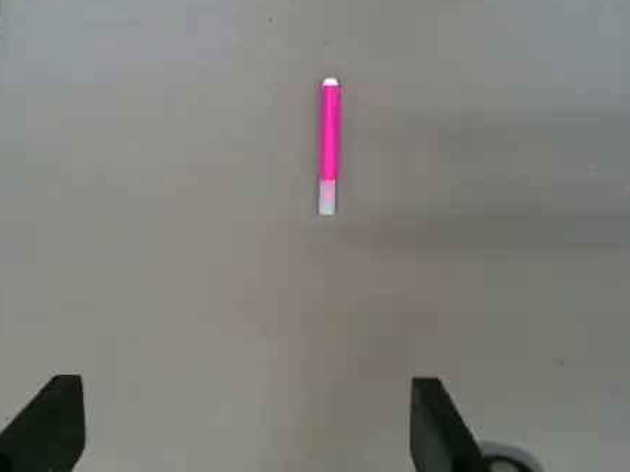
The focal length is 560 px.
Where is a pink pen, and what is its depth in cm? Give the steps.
Location: (330, 86)
Endpoints: (327, 215), (331, 79)
Size in the image = √((331 − 327)² + (215 − 79)²) = 136 px
Real size ≈ 13.4 cm
Depth = focal length × real size ÷ size in the image = 560 × 13.4 ÷ 136 = 55.2 cm
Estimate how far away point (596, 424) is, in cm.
61.5
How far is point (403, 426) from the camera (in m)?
0.625
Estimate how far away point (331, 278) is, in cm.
58.5
